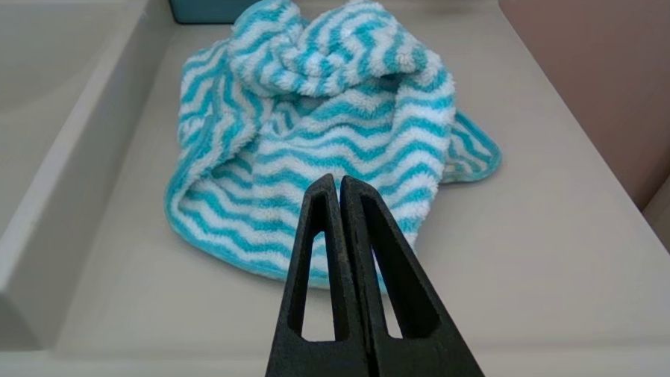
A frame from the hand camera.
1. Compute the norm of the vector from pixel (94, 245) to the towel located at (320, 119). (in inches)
Roughly 6.7 in in a straight line.
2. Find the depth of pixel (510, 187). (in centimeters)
34.7 cm or so.
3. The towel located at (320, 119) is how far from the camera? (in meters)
0.333 m.
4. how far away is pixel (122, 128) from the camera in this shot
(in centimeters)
Estimated at 36.1 cm.
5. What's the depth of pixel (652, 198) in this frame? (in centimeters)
About 70.7 cm.
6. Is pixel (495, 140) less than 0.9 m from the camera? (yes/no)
Yes.
